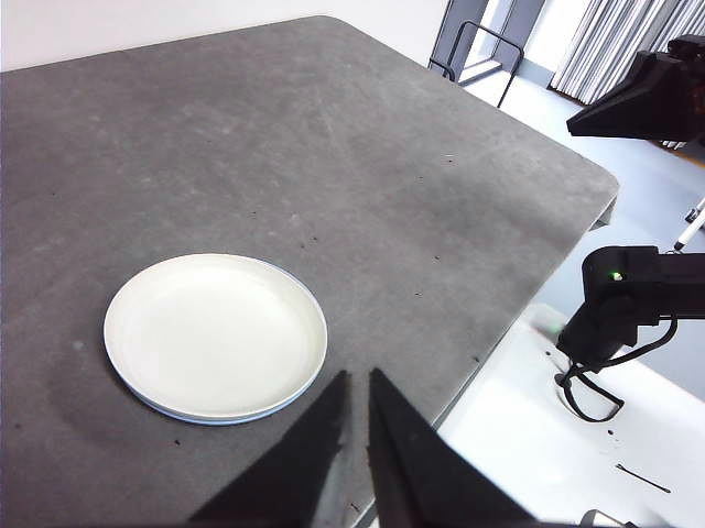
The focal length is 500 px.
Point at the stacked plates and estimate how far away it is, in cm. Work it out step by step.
Position in the image: (216, 336)
Edge pixels: (104, 339), (327, 339)
Size in the image = 327 - 104 = 223 px
Actual size ~ 20.9 cm
Distance = focal length * actual size / size in the image = 500 * 20.9 / 223 = 46.9 cm
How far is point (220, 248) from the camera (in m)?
0.595
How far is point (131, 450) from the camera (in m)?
0.411
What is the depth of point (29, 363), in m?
0.441
